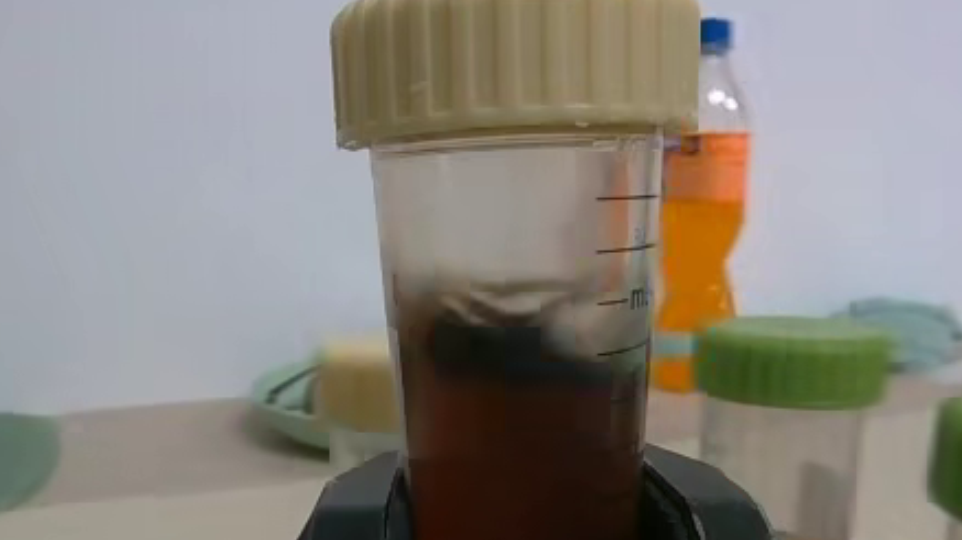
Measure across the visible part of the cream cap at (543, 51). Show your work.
Physical size ≈ 3.1 cm
Edge pixels: (334, 64), (696, 42)
Size in pixels = √((696 - 334)² + (64 - 42)²) = 363 px
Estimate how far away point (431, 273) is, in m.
0.076
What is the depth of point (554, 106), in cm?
6.7
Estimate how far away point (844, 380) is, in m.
0.141
